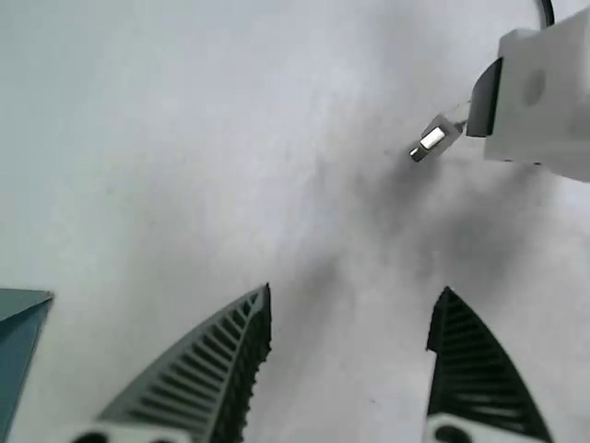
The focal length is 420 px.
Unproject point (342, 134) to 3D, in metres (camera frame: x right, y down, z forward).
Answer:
(0.026, -0.039, 0.197)

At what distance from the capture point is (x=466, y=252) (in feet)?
0.553

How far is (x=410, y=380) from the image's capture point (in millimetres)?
156

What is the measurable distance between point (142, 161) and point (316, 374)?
131mm

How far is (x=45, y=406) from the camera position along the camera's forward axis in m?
0.175

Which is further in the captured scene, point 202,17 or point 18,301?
point 202,17

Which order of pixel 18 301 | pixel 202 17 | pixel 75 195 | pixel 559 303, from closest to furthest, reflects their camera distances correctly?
pixel 559 303
pixel 18 301
pixel 75 195
pixel 202 17

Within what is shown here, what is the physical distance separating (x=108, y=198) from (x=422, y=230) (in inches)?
5.82

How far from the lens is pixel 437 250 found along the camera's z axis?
0.171m

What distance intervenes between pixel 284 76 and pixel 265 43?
2.4cm

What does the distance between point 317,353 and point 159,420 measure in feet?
0.305

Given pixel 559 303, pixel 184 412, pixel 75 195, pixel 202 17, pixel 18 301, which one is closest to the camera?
pixel 184 412

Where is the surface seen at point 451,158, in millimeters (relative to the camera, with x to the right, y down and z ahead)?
(72, -26, 184)

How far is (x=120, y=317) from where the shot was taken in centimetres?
18.4

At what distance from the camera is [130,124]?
219mm

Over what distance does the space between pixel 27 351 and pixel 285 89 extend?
16.9cm

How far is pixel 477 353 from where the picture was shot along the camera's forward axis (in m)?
0.098

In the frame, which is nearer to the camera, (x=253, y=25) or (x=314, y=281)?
(x=314, y=281)

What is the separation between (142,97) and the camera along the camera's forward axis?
0.224 meters

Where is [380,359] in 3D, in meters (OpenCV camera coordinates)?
(0.036, 0.054, 0.160)

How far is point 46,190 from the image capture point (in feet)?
0.700

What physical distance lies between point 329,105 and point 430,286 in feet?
0.318

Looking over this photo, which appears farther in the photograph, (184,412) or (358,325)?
(358,325)
